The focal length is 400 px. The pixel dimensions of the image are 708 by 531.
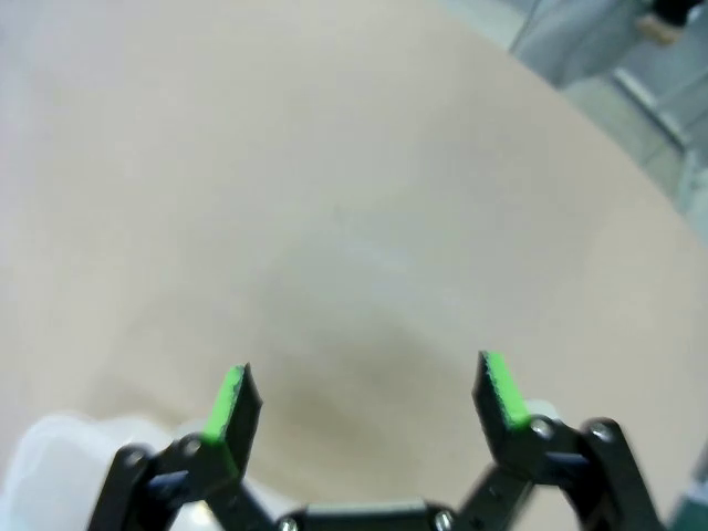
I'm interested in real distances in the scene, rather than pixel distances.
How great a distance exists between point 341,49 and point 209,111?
0.370 ft

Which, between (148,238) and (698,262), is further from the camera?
(698,262)

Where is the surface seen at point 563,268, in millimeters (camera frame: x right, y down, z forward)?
(165, -4, 289)

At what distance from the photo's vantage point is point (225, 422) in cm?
10.7

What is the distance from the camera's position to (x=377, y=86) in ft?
0.929

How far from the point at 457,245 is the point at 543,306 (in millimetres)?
85

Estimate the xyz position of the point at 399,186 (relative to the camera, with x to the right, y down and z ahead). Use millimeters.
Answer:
(32, -62, 279)

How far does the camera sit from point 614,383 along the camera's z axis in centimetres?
28.8

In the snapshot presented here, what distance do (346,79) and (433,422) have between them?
0.261m

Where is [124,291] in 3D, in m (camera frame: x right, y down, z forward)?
(-0.164, 0.013, 0.255)

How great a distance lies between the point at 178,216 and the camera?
263 millimetres

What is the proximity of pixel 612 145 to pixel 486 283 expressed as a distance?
0.623ft

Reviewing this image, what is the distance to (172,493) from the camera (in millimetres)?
85

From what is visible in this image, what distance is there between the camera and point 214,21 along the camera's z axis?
0.901 feet

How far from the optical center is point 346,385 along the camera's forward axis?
0.267 meters

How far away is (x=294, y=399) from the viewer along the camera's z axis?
26.3 centimetres

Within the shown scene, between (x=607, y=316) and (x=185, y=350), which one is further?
(x=607, y=316)

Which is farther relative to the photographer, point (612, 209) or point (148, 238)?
point (612, 209)

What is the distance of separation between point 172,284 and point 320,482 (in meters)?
0.174

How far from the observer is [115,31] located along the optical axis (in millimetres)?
266

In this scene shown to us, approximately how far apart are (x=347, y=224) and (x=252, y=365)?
116 millimetres
